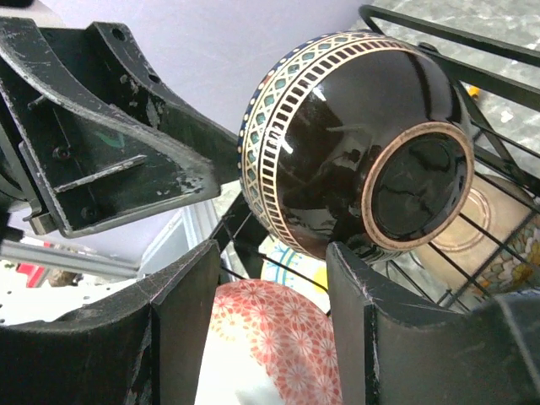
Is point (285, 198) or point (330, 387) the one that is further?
point (330, 387)

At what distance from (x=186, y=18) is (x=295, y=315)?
0.507 meters

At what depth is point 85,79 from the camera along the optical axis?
190mm

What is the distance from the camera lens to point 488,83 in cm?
15.7

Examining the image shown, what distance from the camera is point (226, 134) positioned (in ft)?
0.575

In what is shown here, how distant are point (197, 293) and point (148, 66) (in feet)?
0.467

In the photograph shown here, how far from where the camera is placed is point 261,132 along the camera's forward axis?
0.145m

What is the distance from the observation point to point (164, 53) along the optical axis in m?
0.572

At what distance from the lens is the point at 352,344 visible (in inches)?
3.51

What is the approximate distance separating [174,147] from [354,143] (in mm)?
73

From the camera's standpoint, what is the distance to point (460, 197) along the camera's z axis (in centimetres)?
15.3

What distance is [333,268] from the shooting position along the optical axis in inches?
4.73

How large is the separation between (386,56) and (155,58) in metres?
0.517

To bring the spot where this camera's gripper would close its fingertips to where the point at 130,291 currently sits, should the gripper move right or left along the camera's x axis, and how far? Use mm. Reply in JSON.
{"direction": "left", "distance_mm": 36}

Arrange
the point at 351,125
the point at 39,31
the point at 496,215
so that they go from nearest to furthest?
the point at 351,125, the point at 39,31, the point at 496,215

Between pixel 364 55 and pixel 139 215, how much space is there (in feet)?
0.388

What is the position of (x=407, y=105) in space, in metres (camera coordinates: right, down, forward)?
(0.051, -0.036, 0.132)

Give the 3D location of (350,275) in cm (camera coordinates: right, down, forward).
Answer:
(2.2, 2.0, 9.9)

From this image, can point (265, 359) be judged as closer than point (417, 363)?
No

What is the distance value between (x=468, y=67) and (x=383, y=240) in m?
0.089

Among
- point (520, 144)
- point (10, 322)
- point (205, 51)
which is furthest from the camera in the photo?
point (205, 51)

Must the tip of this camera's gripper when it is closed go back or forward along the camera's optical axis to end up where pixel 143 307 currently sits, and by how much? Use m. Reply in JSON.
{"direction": "back", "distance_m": 0.071}

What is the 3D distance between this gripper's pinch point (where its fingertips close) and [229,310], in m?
0.063

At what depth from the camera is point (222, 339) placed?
7.16 inches

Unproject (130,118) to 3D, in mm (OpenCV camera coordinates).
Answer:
(-61, -37, 162)

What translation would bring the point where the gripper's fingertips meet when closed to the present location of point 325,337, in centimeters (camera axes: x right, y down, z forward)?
(2.8, 5.3, 4.1)

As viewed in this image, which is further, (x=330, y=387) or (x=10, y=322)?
(x=10, y=322)
